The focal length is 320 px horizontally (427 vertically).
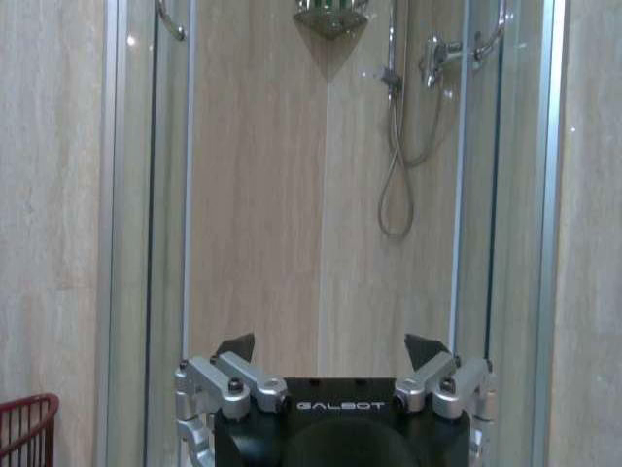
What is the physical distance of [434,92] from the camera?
3.496ft

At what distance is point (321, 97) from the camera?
55.65 inches

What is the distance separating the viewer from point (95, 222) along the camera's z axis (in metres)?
0.877

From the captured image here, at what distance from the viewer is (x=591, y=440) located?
75.1 centimetres

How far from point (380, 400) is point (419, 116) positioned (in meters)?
1.097

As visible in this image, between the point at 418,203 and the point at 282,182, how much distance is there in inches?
21.15

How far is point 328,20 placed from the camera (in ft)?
4.360

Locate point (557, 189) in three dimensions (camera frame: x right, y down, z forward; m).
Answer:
(0.622, -0.094, 0.799)

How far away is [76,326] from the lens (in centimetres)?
85.7

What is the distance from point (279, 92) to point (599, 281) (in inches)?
43.38

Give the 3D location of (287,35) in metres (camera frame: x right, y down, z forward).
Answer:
(-0.109, -0.620, 1.285)

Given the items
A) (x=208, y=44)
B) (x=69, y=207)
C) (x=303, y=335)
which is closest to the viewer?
(x=69, y=207)

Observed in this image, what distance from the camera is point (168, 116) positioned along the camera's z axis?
594 mm

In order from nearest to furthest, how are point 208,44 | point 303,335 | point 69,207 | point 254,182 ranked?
point 69,207 → point 208,44 → point 254,182 → point 303,335

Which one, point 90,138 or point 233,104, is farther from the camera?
point 233,104

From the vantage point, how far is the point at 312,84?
137.8cm

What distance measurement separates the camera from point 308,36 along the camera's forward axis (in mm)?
1356

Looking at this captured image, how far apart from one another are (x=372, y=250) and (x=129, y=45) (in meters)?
0.937

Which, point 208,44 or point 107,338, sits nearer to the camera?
point 107,338

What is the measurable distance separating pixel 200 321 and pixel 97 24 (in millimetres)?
725

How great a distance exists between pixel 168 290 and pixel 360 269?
2.689 feet

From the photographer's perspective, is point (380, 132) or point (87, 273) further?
point (380, 132)

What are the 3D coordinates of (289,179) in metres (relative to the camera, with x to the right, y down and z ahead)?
(-0.103, -0.184, 1.320)
